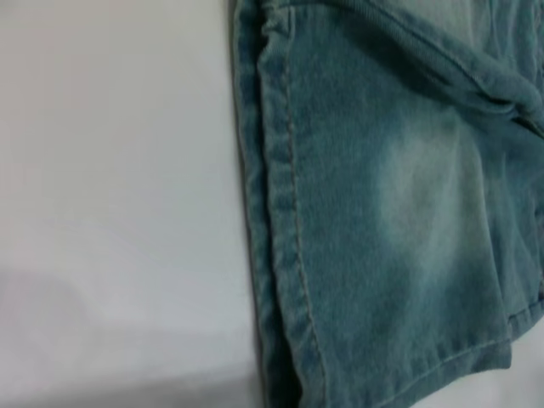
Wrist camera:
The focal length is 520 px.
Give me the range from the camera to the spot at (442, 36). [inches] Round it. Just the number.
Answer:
10
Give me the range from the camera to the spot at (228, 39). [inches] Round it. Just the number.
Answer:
7
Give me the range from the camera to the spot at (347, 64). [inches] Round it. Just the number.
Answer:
9
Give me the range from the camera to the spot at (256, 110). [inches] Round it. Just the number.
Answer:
7
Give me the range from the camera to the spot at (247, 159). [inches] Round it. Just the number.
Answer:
7
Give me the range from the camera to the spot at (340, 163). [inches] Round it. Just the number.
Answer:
9
